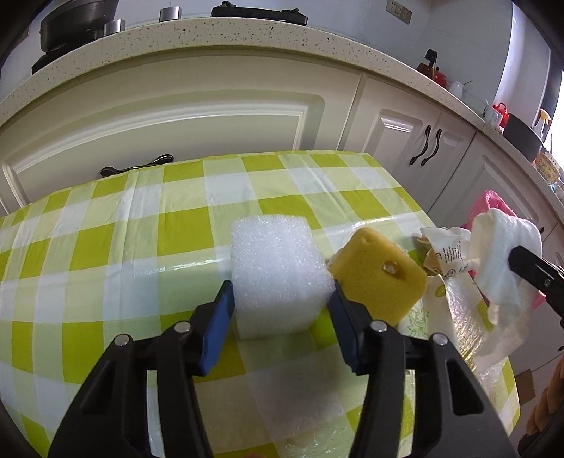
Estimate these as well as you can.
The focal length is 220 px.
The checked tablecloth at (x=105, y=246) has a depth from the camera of 6.7in.
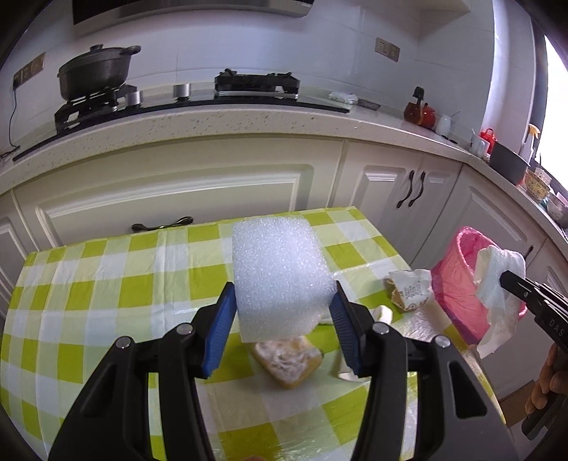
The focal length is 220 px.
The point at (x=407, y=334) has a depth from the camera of 9.8in.
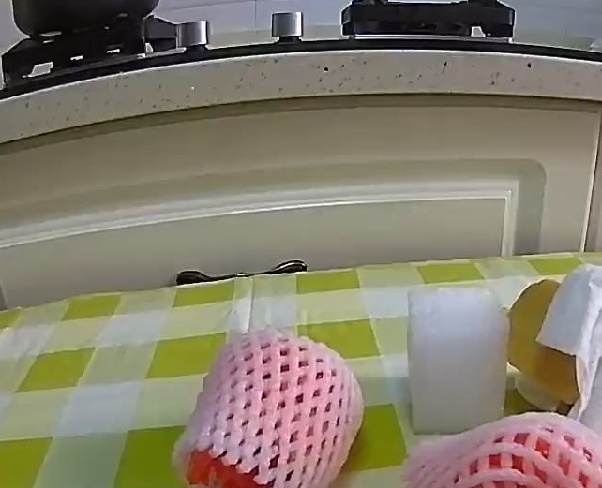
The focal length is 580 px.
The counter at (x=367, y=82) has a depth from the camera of 19.2in.
